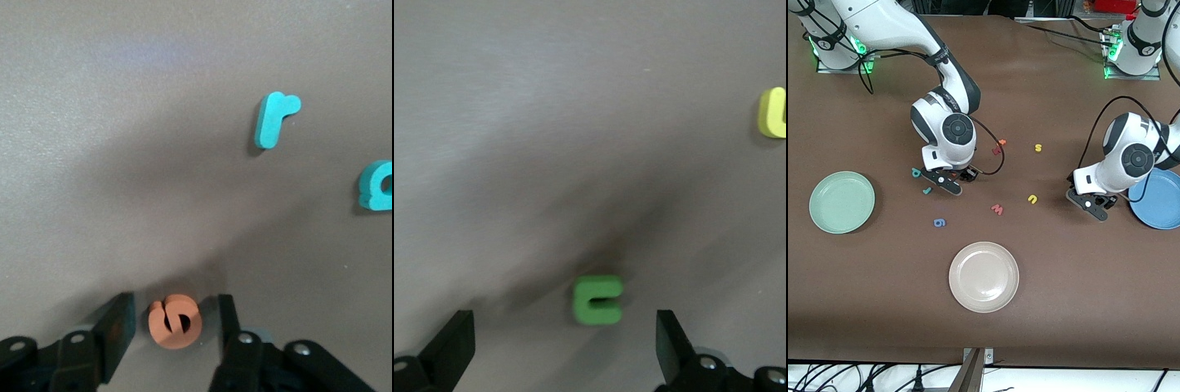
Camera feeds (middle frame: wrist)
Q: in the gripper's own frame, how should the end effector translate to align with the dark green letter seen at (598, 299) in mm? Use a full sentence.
Lining the jaws up with the dark green letter seen at (598, 299) requires a translation of 17 mm to the right and 9 mm up.
